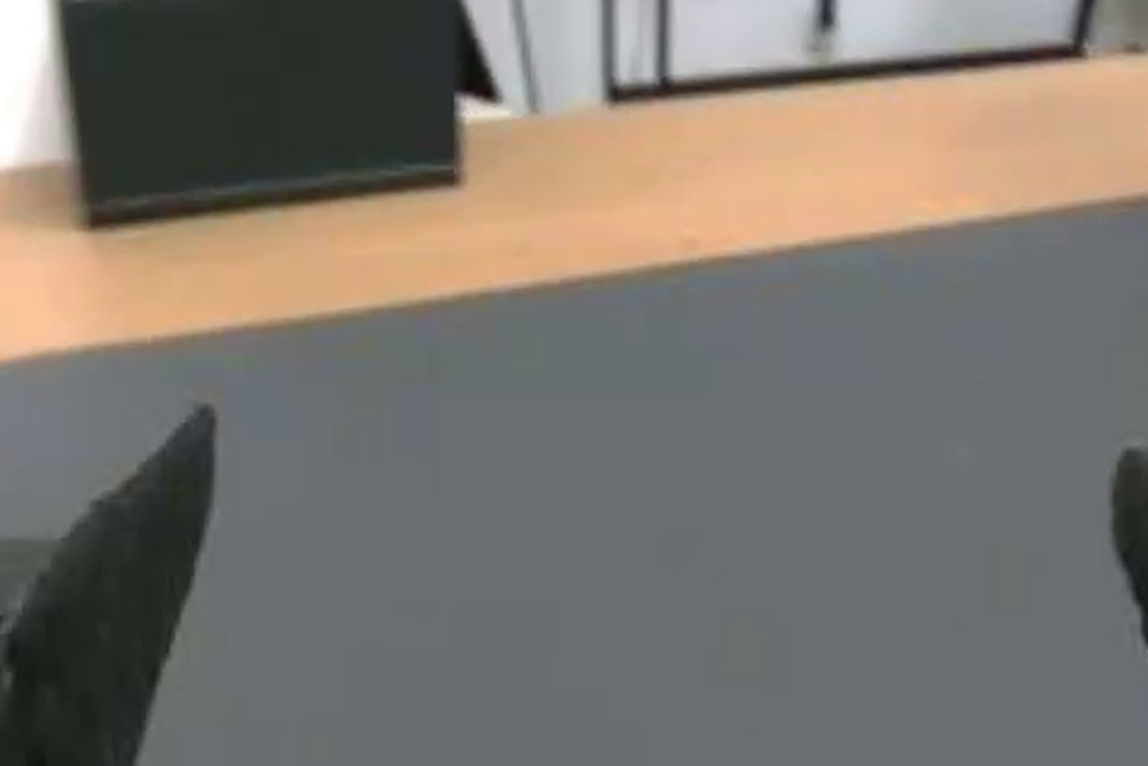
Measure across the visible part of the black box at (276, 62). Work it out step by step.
Physical span ~ 19.6 cm
Opposite edges: (67, 86), (454, 42)
Span in the image = sqrt((454 - 67)**2 + (86 - 42)**2) = 389 px
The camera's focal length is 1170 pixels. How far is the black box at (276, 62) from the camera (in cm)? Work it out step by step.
Distance from the camera = focal length * physical span / span in the image = 1170 * 19.6 / 389 = 59.0 cm
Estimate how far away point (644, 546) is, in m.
0.377
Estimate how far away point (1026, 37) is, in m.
3.374
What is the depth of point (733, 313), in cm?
51.2
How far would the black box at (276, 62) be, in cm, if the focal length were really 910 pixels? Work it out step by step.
Distance from the camera = focal length * physical span / span in the image = 910 * 19.6 / 389 = 45.9 cm
